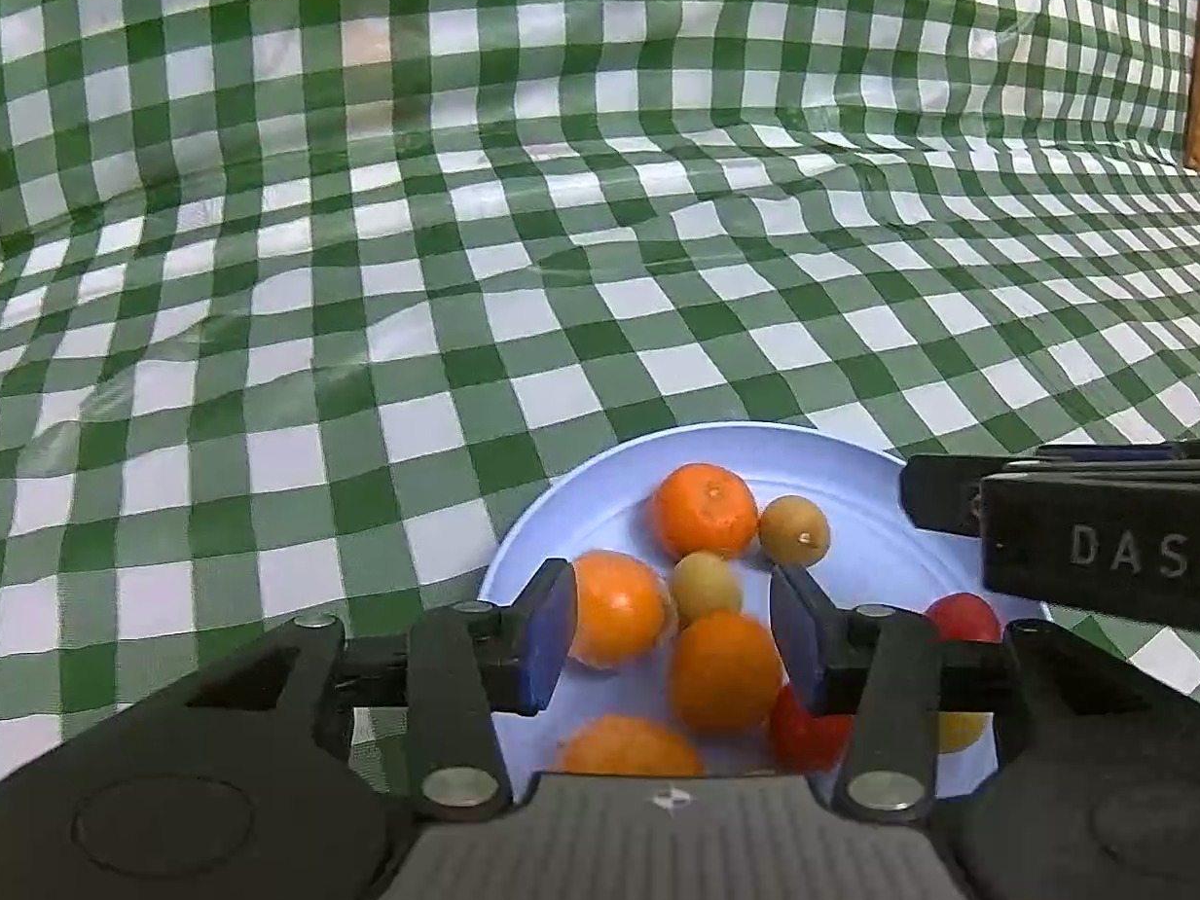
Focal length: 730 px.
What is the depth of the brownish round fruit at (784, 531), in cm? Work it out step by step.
True size ≈ 2.6 cm
Endpoints: (758, 531), (830, 531)
Size in pixels = 830 - 758 = 72 px
Distance = focal length · true size / size in pixels = 730 · 2.6 / 72 = 26.4 cm
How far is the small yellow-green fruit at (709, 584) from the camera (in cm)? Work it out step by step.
True size ≈ 2.2 cm
Endpoints: (672, 596), (736, 576)
Size in pixels = √((736 - 672)² + (596 - 576)²) = 67 px
Distance = focal length · true size / size in pixels = 730 · 2.2 / 67 = 24.0 cm
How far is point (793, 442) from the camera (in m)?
0.283
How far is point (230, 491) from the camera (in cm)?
24.8
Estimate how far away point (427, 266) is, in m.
0.369
